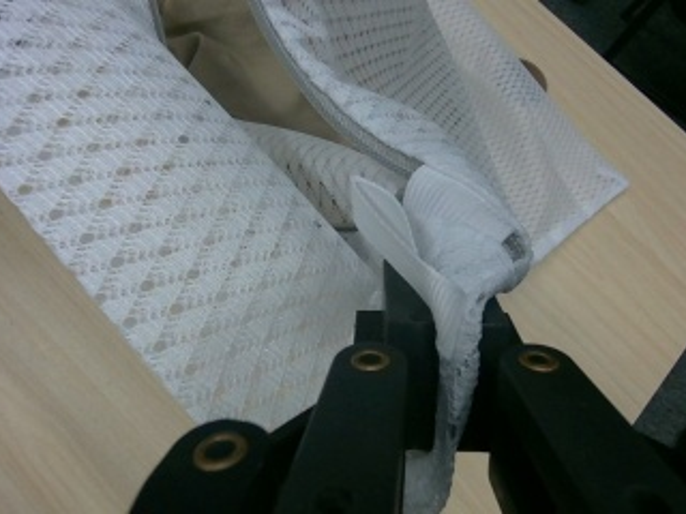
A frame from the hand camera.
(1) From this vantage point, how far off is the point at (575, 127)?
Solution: 15.2 inches
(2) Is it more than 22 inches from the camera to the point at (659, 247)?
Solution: no
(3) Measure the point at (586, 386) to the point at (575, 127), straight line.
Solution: 15.2 inches
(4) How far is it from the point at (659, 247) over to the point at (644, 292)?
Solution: 1.7 inches
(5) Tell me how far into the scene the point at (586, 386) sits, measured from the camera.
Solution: 2.4 inches
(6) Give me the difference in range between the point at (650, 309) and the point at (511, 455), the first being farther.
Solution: 11.3 inches
